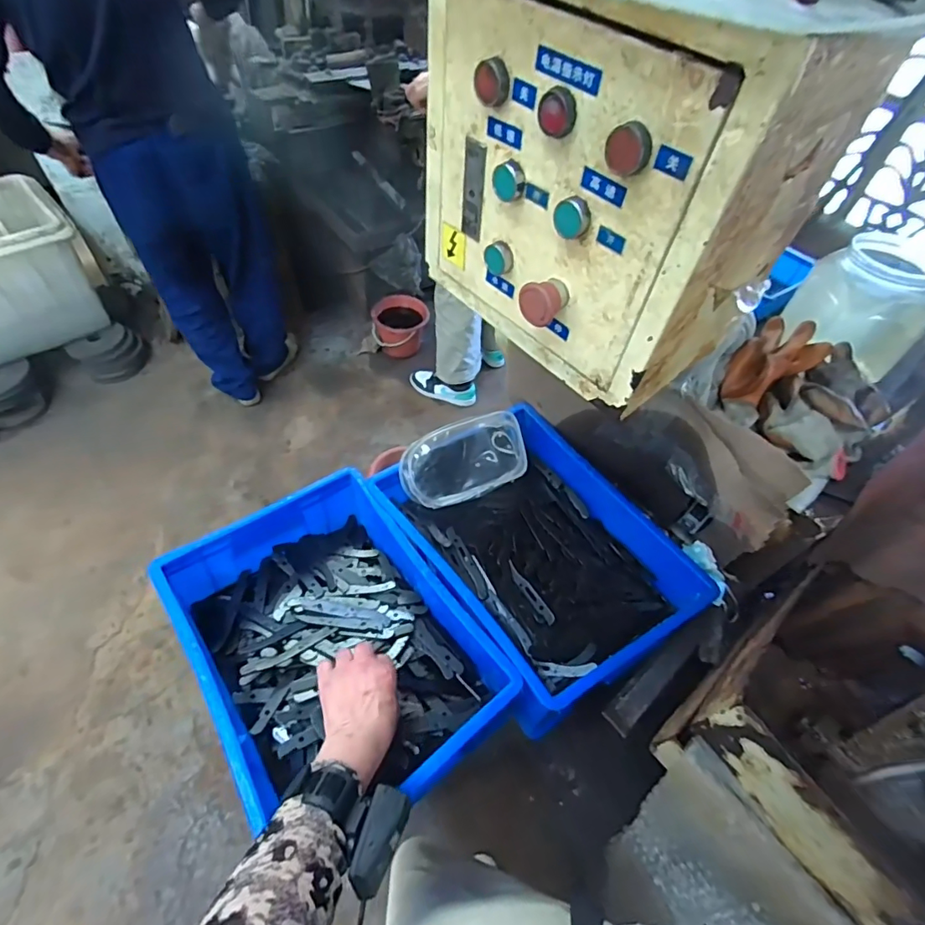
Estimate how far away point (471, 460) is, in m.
0.746
